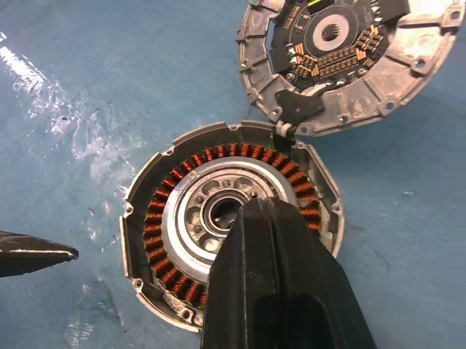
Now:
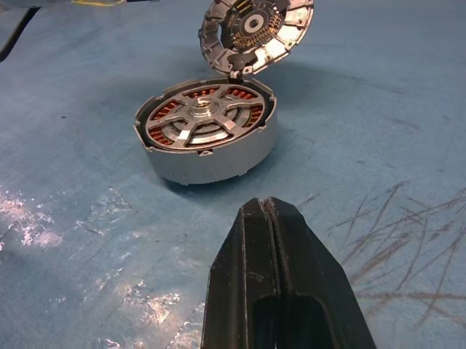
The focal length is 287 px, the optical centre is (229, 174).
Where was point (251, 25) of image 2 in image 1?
[325, 36]
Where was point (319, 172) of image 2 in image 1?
[385, 337]
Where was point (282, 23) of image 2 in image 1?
[384, 51]
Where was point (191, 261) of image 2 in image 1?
out of view
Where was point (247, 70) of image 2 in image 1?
[304, 130]
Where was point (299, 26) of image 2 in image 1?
[417, 72]
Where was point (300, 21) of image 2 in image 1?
[420, 61]
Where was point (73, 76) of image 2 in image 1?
[86, 36]
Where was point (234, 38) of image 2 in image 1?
[292, 54]
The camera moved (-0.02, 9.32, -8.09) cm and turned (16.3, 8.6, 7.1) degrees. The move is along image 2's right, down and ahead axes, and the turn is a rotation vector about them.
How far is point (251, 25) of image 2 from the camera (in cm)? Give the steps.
In image 1: (325, 36)
Lens distortion: small
Corrected for the turn = (325, 36) rotated by (-16.3, -8.6, -7.1) degrees = (262, 123)
Parallax in y = 123 − 25 = 98 px
Pixels from centre = 123 − 174 = -51 px
Depth = (focal length × move down − pixels from centre × move ahead) ÷ parallax = (287 × 9.32 − (-51) × (-8.09)) ÷ 98 = (2674.84 − 412.59) ÷ 98 = 2262.25 ÷ 98 = 23.1 cm
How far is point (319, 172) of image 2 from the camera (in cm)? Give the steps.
In image 1: (385, 337)
Lens distortion: small
Corrected for the turn = (385, 337) rotated by (-16.3, -8.6, -7.1) degrees = (386, 425)
Parallax in y = 425 − 172 = 253 px
Pixels from centre = 425 − 174 = 251 px
Depth = (focal length × move down − pixels from centre × move ahead) ÷ parallax = (287 × 9.32 − 251 × (-8.09)) ÷ 253 = (2674.84 − (-2030.59)) ÷ 253 = 4705.43 ÷ 253 = 18.6 cm
